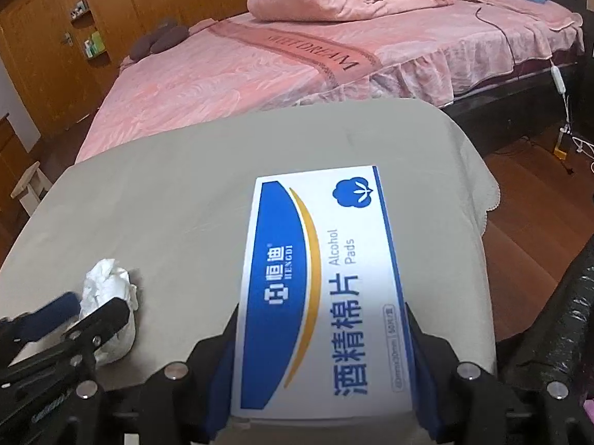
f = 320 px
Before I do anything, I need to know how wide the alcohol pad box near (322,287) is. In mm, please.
54 millimetres

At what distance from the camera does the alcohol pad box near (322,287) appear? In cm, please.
10.3 centimetres

